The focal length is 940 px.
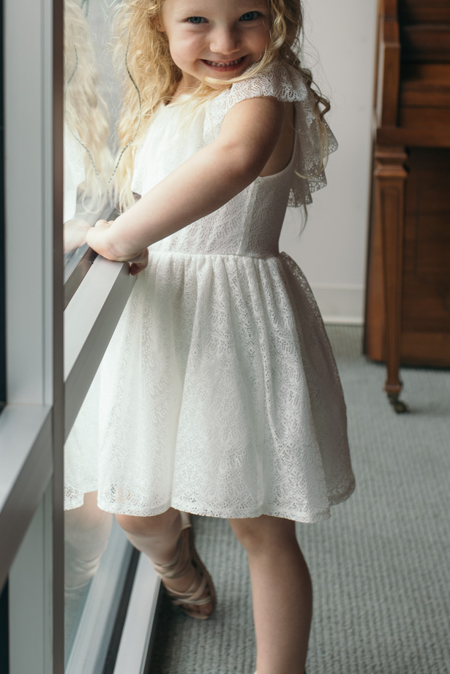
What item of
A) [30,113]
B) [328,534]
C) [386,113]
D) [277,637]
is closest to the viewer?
[30,113]

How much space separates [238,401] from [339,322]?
2133mm

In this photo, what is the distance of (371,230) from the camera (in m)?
2.97

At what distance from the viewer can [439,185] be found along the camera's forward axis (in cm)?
275

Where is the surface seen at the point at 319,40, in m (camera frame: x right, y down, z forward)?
(0.31, -0.98, 3.03)

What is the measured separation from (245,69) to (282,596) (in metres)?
0.69

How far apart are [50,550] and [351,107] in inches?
100

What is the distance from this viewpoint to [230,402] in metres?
1.15

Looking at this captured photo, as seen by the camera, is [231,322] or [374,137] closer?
[231,322]

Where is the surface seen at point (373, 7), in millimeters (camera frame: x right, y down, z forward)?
(483, -1066, 2975)

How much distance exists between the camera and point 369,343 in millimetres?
2889

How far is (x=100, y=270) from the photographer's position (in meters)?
1.05

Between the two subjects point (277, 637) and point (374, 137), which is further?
point (374, 137)

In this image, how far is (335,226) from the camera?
3182 mm

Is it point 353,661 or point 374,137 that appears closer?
point 353,661

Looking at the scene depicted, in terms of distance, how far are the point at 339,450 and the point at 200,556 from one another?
2.26ft

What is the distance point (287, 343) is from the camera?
1172mm

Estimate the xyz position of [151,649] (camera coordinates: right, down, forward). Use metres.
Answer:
(-0.12, 0.50, 1.57)

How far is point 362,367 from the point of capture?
285 centimetres

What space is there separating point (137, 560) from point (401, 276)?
1151mm

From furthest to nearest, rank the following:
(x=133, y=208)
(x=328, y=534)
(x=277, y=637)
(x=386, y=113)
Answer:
1. (x=386, y=113)
2. (x=328, y=534)
3. (x=277, y=637)
4. (x=133, y=208)

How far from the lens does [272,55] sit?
1.10 m

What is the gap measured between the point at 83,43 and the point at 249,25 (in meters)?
0.21
